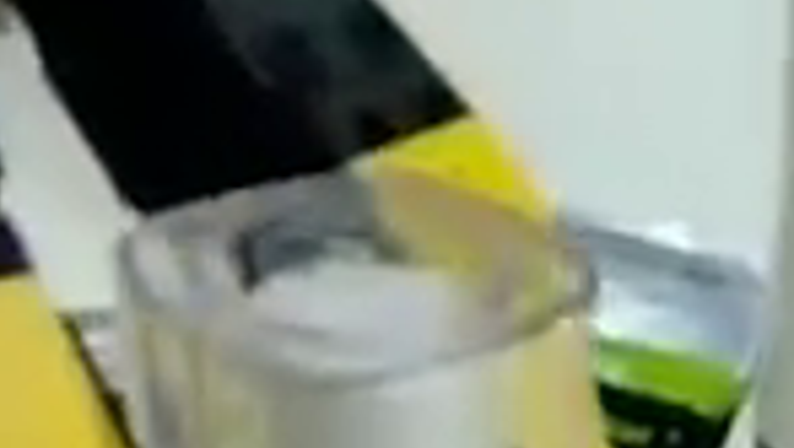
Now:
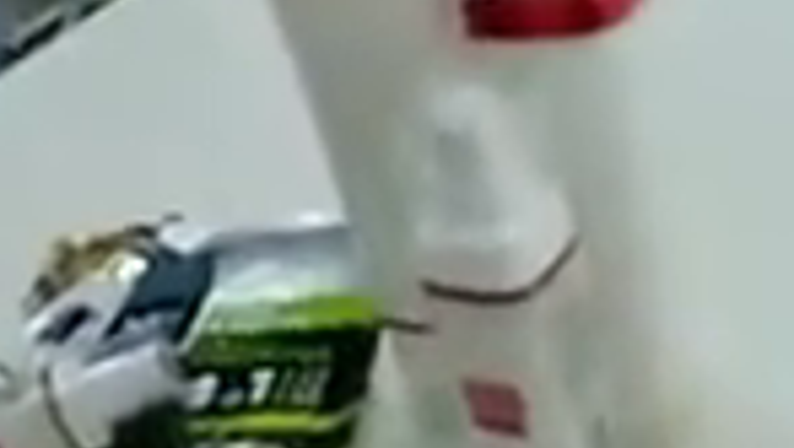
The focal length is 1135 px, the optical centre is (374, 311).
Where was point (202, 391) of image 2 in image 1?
hidden
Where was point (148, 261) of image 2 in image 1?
hidden
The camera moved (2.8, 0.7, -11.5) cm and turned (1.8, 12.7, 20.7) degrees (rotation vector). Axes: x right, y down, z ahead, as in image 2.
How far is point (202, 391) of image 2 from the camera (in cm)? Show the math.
Match in image 1: hidden, so can't triangulate
Depth ≈ 37.1 cm
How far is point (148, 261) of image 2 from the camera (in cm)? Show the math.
Match in image 1: hidden, so can't triangulate
Depth ≈ 46.3 cm
